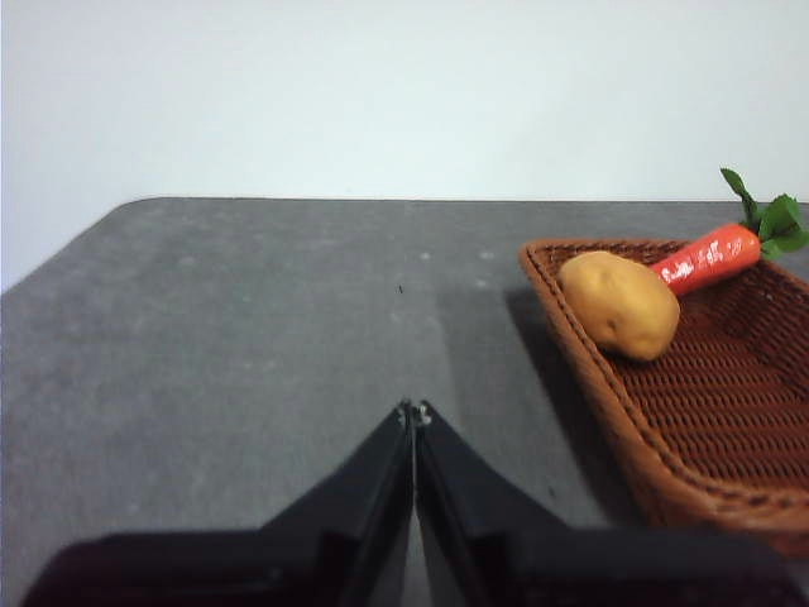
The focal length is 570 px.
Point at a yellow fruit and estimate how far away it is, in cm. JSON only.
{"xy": [627, 310], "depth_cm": 37.4}
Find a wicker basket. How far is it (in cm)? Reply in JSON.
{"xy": [705, 423], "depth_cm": 34.5}
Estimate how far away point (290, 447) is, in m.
0.328
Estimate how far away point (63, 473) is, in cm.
30.4
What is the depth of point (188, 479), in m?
0.303
